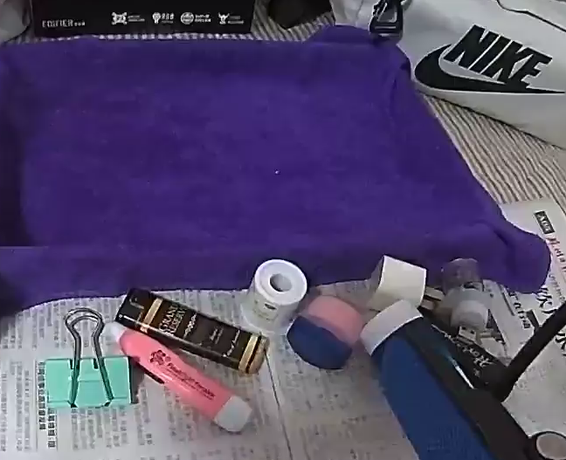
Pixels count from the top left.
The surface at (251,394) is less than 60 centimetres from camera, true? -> Yes.
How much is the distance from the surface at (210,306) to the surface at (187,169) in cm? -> It comes to 10.4 centimetres.
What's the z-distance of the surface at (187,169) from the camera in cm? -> 35.5 centimetres, roughly.
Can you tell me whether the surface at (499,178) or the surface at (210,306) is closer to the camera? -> The surface at (210,306) is in front.
